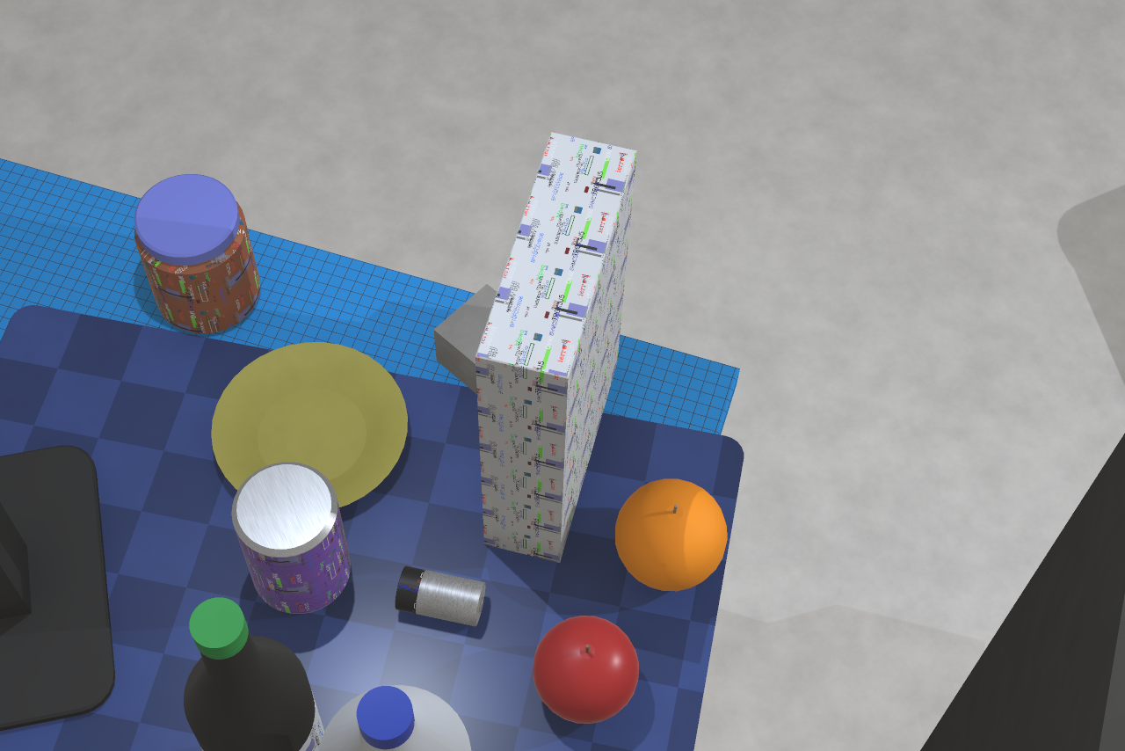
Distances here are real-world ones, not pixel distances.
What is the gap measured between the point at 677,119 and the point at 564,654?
1.472m

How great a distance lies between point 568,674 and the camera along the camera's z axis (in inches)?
45.92

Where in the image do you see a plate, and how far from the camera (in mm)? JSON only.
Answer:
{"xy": [312, 417], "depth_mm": 1335}

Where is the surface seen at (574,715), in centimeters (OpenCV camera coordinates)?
(0.8, 23.7, 117.7)

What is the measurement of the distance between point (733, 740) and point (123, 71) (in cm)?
134.8

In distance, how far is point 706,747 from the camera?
2028 millimetres

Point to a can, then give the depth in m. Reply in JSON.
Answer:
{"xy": [292, 536], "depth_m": 1.166}

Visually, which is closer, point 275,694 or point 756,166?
point 275,694

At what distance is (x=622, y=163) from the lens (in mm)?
1125

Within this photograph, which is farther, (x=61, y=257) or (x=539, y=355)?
(x=61, y=257)

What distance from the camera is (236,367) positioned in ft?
4.467

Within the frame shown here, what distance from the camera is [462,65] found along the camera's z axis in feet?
8.398

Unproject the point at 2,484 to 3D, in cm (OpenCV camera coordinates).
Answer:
(-43.0, 8.4, 129.3)

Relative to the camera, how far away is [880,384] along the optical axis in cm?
228.9

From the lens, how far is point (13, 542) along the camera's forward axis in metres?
1.223

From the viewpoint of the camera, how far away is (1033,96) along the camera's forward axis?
8.369 feet

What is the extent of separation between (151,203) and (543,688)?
18.96 inches

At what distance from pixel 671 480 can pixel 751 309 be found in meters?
1.130

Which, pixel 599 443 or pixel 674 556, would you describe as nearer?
pixel 674 556
